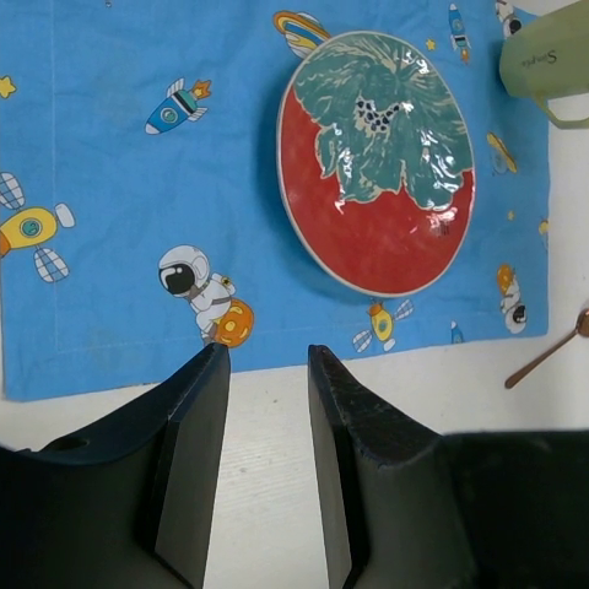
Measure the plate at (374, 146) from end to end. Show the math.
Actual span ≈ 21.3 cm
Opposite edges: (376, 33), (376, 296)
Apparent span = 296 - 33 = 263 px
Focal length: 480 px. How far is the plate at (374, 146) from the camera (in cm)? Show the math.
Distance = focal length * actual span / apparent span = 480 * 21.3 / 263 = 38.9 cm
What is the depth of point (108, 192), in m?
0.300
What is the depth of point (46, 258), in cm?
28.3
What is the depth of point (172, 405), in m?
0.095
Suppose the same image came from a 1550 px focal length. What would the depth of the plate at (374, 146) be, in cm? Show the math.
Distance = focal length * actual span / apparent span = 1550 * 21.3 / 263 = 125.5 cm
